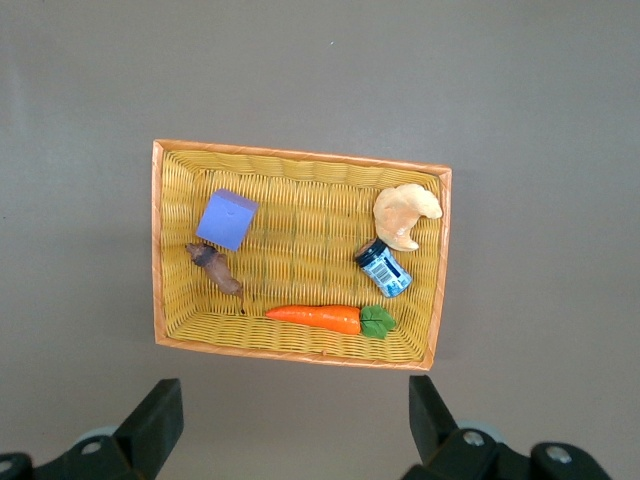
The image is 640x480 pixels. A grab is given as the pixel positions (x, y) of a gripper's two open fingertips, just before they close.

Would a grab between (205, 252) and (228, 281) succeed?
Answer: No

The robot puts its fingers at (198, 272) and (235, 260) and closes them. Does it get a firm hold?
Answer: Yes

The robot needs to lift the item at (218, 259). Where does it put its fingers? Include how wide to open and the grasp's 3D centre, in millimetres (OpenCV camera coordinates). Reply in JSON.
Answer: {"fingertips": [[202, 276], [232, 257]], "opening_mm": 51, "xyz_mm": [-148, 36, 544]}

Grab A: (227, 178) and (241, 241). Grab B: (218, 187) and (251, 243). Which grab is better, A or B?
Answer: B

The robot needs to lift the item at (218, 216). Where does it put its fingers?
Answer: [[204, 206], [257, 230]]

